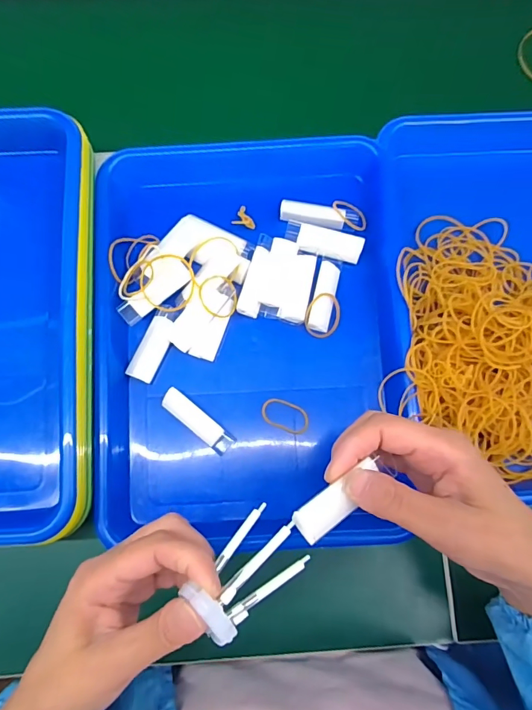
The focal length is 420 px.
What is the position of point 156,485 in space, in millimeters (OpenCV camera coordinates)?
(-88, 106, 332)

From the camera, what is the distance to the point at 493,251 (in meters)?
0.383

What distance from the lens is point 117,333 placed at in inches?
13.96

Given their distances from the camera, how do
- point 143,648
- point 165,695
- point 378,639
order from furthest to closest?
point 378,639
point 165,695
point 143,648

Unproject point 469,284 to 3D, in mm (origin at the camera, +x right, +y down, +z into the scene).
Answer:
(164, -55, 352)

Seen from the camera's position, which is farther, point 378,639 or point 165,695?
point 378,639

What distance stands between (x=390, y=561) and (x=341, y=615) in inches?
2.36

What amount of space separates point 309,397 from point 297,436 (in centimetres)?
3.5

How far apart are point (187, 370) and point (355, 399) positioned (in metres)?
0.141

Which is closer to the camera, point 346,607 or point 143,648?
point 143,648

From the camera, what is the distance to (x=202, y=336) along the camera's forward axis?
355 millimetres

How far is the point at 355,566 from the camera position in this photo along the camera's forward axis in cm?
34.1

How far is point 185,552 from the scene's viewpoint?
0.201 meters

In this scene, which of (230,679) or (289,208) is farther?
(289,208)

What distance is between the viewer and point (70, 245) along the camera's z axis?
32.6 centimetres

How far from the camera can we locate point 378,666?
280mm

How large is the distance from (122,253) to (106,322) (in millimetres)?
68

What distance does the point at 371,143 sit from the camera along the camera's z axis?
14.71 inches

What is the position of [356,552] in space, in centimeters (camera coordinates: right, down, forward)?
(7.6, 16.8, 34.3)

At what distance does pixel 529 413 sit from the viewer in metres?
0.326

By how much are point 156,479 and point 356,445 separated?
7.10 inches

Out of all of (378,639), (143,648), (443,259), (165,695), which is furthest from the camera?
(443,259)

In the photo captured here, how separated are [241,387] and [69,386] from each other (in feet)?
0.432
